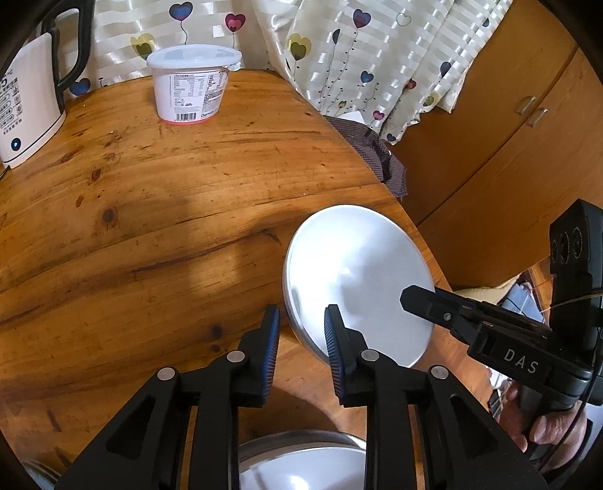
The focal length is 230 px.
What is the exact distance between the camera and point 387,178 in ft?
1.967

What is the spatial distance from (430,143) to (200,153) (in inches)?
33.02

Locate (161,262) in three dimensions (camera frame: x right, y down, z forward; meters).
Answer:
(-0.105, 0.007, 0.153)

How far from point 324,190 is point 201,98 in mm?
184

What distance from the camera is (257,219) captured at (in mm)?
201

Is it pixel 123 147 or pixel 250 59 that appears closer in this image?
pixel 123 147

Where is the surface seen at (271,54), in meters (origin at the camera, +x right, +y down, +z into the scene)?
(-0.056, -0.399, 0.337)

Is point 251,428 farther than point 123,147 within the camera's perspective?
No

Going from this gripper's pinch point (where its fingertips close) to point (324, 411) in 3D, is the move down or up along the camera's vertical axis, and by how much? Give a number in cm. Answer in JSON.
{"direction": "down", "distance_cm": 8.1}

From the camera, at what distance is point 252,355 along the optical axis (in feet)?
0.262

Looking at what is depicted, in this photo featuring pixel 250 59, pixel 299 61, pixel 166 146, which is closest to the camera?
pixel 166 146

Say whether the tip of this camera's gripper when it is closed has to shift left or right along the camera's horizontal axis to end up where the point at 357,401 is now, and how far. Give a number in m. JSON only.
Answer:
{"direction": "right", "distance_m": 0.019}

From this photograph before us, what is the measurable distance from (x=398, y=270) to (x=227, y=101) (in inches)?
12.85

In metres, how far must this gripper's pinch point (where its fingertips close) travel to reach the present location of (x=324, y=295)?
0.036

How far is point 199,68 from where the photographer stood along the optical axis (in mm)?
166

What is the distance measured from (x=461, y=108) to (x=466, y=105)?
2.3cm

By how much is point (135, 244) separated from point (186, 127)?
16.7cm

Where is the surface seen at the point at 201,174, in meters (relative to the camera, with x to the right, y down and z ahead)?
(-0.097, -0.077, 0.203)

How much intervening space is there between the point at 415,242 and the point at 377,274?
12.2 cm

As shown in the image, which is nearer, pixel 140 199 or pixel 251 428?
pixel 251 428

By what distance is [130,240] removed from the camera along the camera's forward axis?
150 mm

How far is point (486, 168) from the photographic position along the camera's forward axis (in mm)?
566

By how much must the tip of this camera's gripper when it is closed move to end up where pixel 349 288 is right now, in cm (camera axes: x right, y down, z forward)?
(3.8, -0.8, 4.2)

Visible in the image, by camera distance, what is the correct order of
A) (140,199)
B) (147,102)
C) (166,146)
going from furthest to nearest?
(147,102) → (166,146) → (140,199)

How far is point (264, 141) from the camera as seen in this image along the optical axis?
258 mm

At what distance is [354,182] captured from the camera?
0.274m

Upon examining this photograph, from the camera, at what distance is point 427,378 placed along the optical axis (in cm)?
6.2
